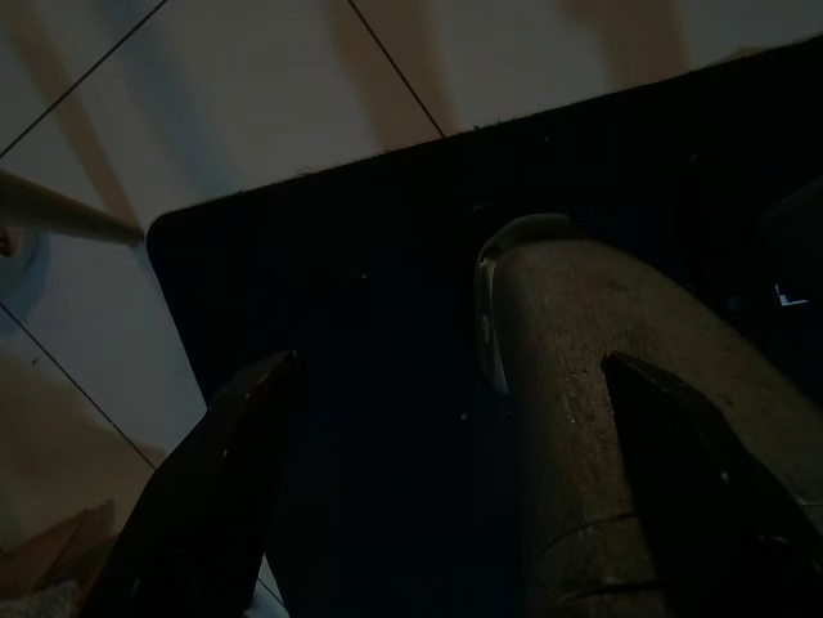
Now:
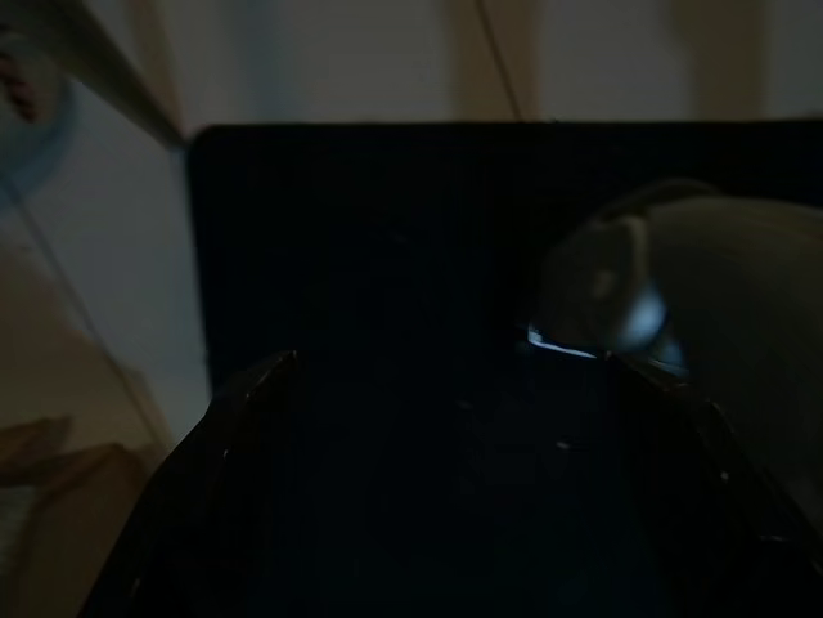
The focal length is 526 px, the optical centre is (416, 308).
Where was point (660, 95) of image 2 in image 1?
[576, 76]
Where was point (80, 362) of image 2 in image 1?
[107, 452]
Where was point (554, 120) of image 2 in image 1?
[478, 127]
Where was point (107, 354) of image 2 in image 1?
[128, 440]
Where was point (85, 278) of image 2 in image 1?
[92, 377]
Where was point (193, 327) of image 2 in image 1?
[195, 400]
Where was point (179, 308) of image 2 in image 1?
[178, 385]
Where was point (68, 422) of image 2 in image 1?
[111, 507]
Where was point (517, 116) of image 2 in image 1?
[440, 132]
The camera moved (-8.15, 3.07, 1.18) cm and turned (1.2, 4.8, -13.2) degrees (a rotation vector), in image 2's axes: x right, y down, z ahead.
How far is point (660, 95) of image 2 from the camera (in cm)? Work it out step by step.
Same point in image 1: (576, 76)
Lens distortion: small
With the camera's turn undone = (576, 76) rotated by (-1.2, -4.8, 13.2) degrees = (574, 131)
Parallax in x = 574 - 660 = -86 px
Pixels from centre = 574 - 416 = 158 px
Depth = (focal length * move right - pixels from centre * move ahead) / parallax = (526 * (-8.15) - 158 * 1.18) / (-86) = (-4286.9 - 186.44) / (-86) = -4473.34 / (-86) = 52.0 cm
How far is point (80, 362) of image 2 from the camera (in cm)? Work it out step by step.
Same point in image 1: (107, 452)
Lens distortion: small
With the camera's turn undone = (107, 452) rotated by (-1.2, -4.8, 13.2) degrees = (15, 388)
Parallax in x = 15 - 80 = -65 px
Pixels from centre = 15 - 416 = -401 px
Depth = (focal length * move right - pixels from centre * move ahead) / parallax = (526 * (-8.15) - (-401) * 1.18) / (-65) = (-4286.9 - (-473.18)) / (-65) = -3813.72 / (-65) = 58.7 cm
